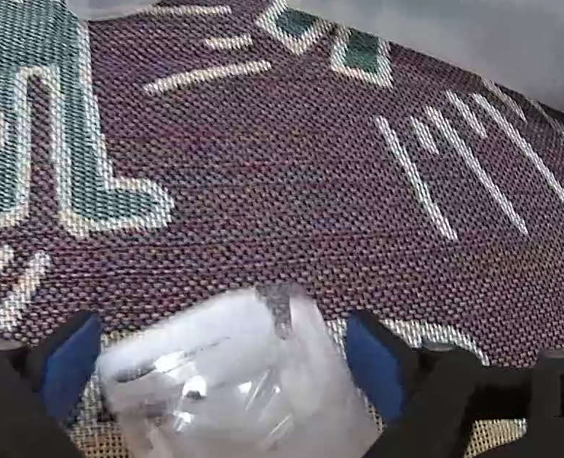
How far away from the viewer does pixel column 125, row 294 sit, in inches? 7.2 inches
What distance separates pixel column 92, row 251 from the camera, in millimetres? 186 millimetres
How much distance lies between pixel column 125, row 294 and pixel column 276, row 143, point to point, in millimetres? 89 millimetres
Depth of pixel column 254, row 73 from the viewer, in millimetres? 240 millimetres
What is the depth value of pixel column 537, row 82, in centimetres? 24.6 centimetres
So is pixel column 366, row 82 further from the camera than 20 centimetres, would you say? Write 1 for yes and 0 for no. 1
